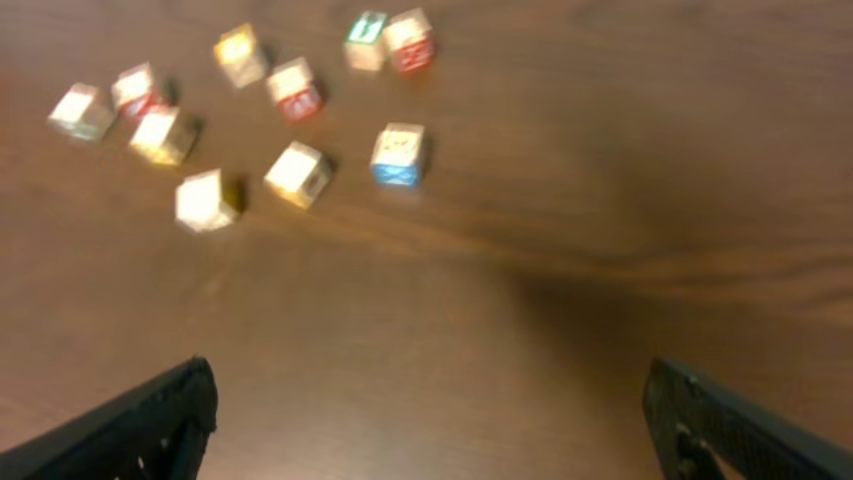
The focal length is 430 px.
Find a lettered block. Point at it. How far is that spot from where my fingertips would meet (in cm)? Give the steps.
Where the fingertips would meet: at (421, 397), depth ≈ 9.5 cm
Lettered block: at (291, 86), depth ≈ 35.6 cm
Forward = object depth - fingertip depth = 35.6 - 9.5 = 26.1 cm
Right of the fingertips ≈ -10.8 cm
Down from the fingertips ≈ -16.0 cm
Distance = √(forward² + right² + down²) = √(26.1² + (-10.8)² + (-16.0)²) = 32.5 cm
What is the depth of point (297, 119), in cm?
37.9
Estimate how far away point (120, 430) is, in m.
0.070
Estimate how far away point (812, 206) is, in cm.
29.8
